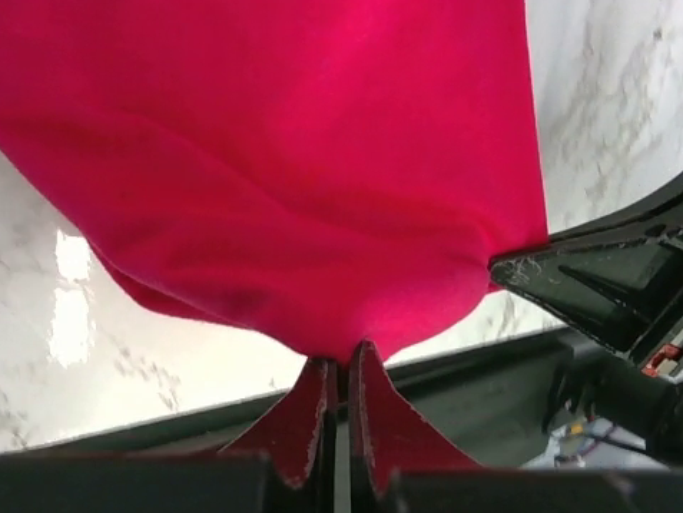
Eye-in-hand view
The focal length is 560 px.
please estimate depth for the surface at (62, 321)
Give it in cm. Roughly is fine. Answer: Around 19 cm
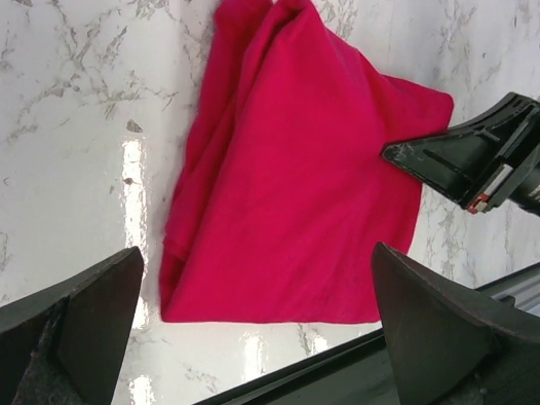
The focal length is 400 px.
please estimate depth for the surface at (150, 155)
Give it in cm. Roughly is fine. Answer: Around 26 cm
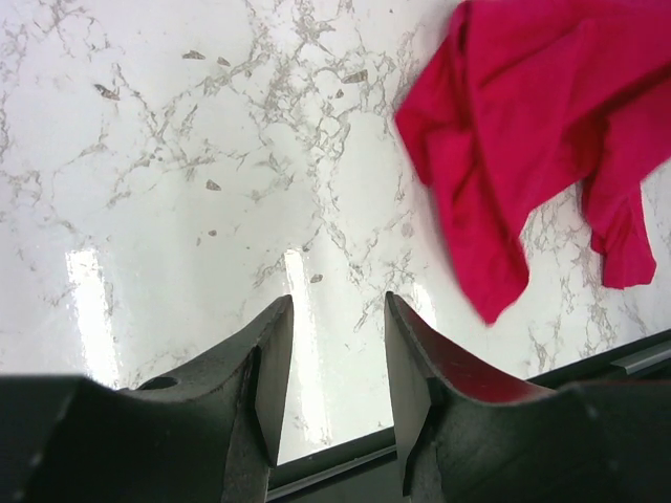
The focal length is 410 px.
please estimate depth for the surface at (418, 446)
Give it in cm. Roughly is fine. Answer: Around 8 cm
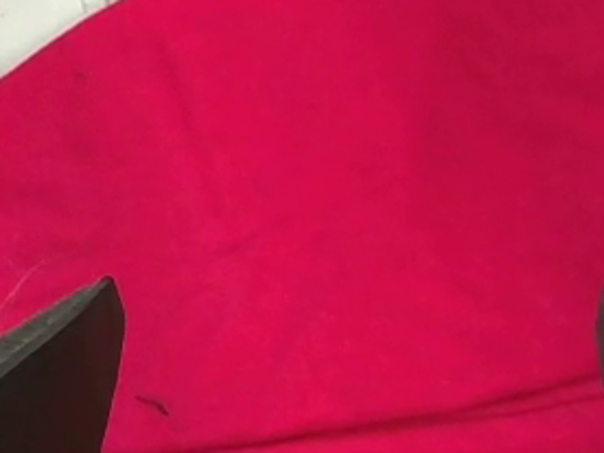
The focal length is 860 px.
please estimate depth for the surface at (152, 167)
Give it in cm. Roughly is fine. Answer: Around 37 cm
